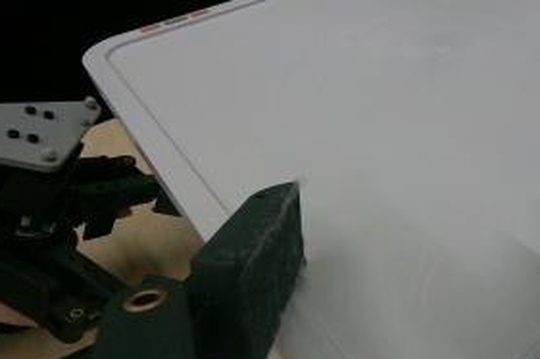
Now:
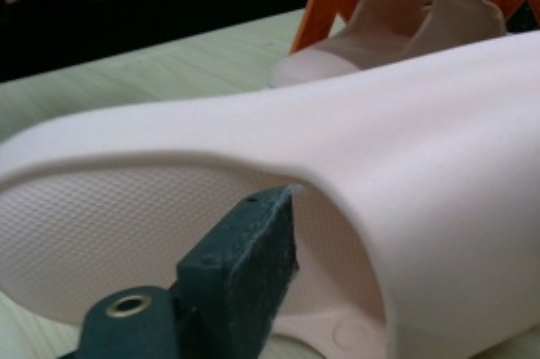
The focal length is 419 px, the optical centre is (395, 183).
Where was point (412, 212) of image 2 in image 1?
moved
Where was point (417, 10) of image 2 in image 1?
hidden
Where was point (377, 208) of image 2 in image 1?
moved
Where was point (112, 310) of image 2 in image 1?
on the gripper
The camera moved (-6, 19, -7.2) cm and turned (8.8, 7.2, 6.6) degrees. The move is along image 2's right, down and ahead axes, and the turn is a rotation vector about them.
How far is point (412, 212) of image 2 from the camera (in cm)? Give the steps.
Same point in image 1: it moved, so can't triangulate
Depth by eye ≈ 8.3 cm
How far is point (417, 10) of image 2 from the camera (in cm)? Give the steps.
Same point in image 1: hidden, so can't triangulate
Depth by eye ≈ 37.5 cm
